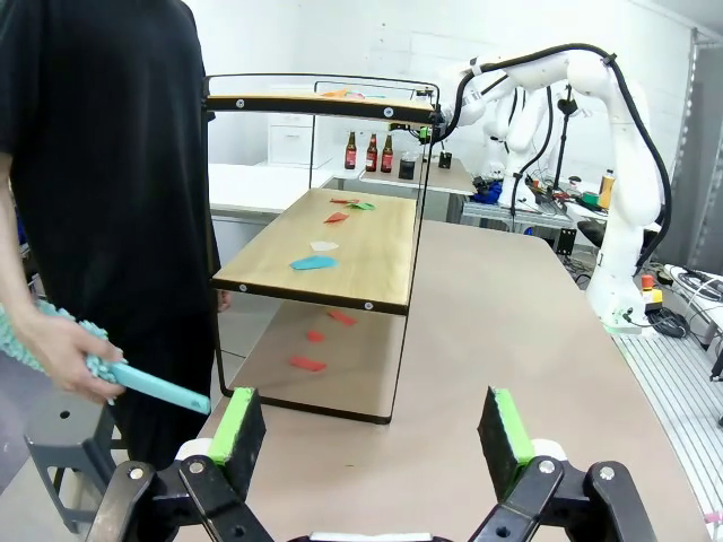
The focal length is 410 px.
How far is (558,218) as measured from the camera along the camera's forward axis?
1980 millimetres

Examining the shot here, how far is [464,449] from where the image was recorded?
425mm

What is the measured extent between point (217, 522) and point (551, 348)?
0.643 metres

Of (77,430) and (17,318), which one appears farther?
(77,430)

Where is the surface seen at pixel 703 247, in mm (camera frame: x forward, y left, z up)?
(2797, -3029, 276)

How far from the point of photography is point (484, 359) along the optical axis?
584mm

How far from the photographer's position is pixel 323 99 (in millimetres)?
314

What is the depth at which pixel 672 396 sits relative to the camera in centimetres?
72.0

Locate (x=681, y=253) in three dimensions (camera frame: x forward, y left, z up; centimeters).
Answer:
(300.7, -292.1, 23.2)

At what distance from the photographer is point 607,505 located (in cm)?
7.7

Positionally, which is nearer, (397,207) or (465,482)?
(465,482)

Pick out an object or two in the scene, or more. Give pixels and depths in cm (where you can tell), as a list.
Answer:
- duster (148, 385)
- shelf (329, 242): 50.5 cm

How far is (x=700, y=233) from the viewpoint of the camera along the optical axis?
2.745 m

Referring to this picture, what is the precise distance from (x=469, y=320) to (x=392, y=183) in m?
1.353

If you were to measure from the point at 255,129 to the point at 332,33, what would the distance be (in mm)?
1048

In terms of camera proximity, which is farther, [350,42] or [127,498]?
[350,42]

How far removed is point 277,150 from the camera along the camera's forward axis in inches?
82.84

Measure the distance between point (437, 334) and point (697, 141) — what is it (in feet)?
12.395
